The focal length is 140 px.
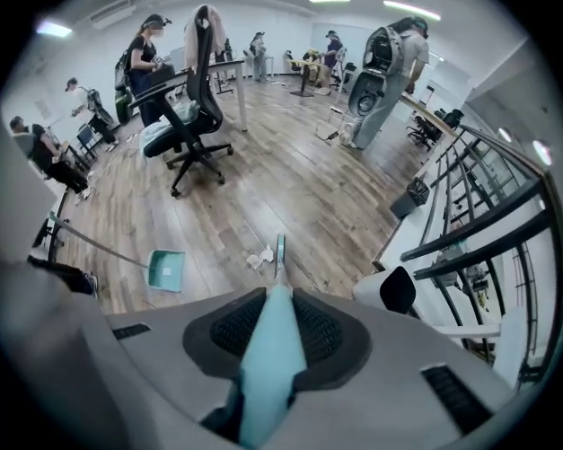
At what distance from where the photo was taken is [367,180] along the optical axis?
3.708 feet

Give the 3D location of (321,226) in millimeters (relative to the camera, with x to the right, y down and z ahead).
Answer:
(265, 13, 890)

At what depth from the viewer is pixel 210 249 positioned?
0.78 m

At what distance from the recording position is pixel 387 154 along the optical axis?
55.58 inches

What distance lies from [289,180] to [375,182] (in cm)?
86.1

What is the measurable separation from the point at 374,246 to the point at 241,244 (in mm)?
909

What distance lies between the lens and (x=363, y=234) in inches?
34.86

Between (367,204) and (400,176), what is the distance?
83.8cm

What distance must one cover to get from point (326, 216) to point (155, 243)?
1229 mm

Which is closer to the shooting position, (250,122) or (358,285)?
(358,285)

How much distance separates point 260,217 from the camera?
89.0cm

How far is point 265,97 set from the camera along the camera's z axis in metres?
2.01

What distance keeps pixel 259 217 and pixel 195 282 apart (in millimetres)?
567

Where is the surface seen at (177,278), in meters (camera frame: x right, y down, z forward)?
(-0.629, 0.328, 0.673)

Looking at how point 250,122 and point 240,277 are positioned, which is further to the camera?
point 250,122

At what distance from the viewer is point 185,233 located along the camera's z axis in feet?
2.63

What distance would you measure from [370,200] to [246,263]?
108.7cm

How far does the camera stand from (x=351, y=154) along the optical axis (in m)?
1.29

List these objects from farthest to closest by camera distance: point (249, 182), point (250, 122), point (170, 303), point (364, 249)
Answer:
point (250, 122) > point (249, 182) > point (364, 249) > point (170, 303)

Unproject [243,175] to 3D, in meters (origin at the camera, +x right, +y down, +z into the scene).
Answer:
(-0.307, -0.402, 1.045)

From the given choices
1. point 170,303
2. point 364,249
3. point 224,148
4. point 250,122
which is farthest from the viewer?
point 250,122

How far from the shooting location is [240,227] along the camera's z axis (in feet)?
2.79
